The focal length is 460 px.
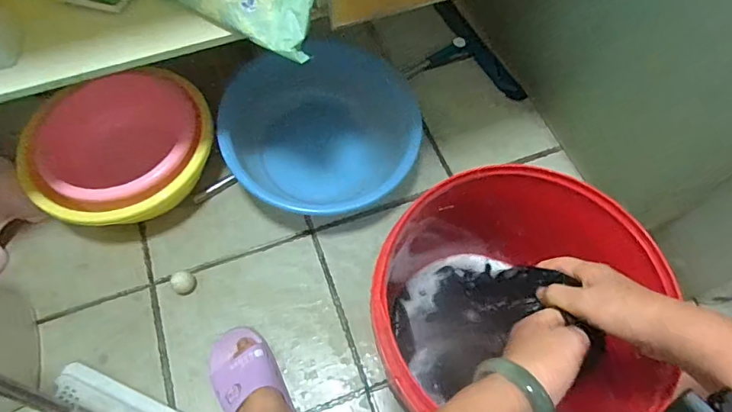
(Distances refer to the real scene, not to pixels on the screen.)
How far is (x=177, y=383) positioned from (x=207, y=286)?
0.166 meters

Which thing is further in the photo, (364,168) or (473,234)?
(364,168)

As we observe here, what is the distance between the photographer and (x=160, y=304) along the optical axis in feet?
2.688

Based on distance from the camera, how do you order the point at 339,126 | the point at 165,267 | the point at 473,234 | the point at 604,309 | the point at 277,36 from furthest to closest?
the point at 339,126 > the point at 165,267 > the point at 473,234 > the point at 277,36 > the point at 604,309

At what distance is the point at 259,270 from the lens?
85.0cm

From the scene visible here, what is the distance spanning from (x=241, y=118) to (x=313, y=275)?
32.7 cm

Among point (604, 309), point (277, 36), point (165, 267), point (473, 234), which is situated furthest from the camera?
point (165, 267)

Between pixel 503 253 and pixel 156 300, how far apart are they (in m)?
0.607

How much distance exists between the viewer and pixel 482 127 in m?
1.020

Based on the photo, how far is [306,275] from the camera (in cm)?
84.1

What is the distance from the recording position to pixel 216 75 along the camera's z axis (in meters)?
0.848

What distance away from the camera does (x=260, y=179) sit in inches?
35.46

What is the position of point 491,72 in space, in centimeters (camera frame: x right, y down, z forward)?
(29.2, -31.0, 107.4)

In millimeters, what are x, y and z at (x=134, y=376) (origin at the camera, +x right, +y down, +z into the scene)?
(-383, 282, 762)

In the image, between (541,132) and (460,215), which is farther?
(541,132)

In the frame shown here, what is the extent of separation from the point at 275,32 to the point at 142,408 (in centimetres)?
60.9

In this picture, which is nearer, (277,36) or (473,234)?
(277,36)

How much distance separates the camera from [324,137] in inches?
36.92

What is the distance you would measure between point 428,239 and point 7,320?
0.731 metres

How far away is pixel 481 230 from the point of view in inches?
29.48

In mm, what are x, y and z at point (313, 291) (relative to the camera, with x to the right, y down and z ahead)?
(-95, 153, 829)

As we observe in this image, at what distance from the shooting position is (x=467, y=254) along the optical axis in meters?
0.741

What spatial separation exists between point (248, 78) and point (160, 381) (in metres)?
0.558
